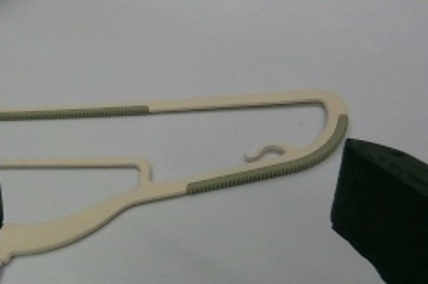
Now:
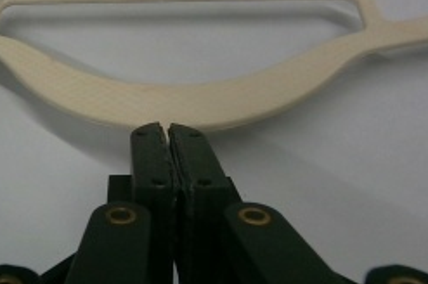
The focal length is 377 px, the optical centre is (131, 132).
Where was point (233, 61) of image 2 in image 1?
[66, 193]
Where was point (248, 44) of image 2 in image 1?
[79, 182]
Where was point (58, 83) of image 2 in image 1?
out of view
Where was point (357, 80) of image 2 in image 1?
[137, 204]
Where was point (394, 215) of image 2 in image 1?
out of view
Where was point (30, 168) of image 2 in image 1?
out of view
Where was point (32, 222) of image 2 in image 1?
out of view
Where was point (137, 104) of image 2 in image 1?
out of view
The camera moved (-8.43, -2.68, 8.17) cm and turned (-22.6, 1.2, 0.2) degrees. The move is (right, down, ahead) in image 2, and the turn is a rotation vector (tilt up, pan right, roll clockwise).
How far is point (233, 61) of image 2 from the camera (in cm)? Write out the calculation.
Same point in image 1: (66, 193)
Lens distortion: small
Without the rotation = (66, 193) rotated by (22.6, -1.2, -0.2) degrees = (57, 42)
Disparity in x = 57 - 233 = -176 px
Pixels from centre = 57 - 131 = -74 px
Depth = (focal length * move right - pixels from centre * move ahead) / disparity = (377 * (-8.43) - (-74) * 8.17) / (-176) = (-3178.11 - (-604.58)) / (-176) = -2573.53 / (-176) = 14.6 cm
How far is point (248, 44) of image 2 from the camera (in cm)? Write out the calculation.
Same point in image 1: (79, 182)
Lens distortion: small
Without the rotation = (79, 182) rotated by (22.6, -1.2, -0.2) degrees = (69, 31)
Disparity in x = 69 - 248 = -179 px
Pixels from centre = 69 - 131 = -62 px
Depth = (focal length * move right - pixels from centre * move ahead) / disparity = (377 * (-8.43) - (-62) * 8.17) / (-179) = (-3178.11 - (-506.54)) / (-179) = -2671.57 / (-179) = 14.9 cm
